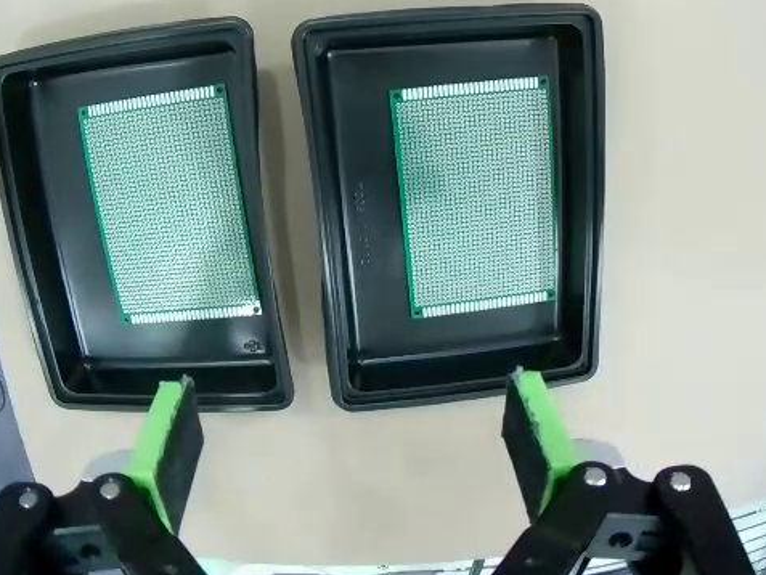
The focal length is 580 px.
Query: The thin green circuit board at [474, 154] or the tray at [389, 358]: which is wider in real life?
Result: tray
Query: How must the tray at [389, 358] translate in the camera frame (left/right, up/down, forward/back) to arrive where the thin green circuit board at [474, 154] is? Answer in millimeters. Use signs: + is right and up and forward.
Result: 40, 107, -28
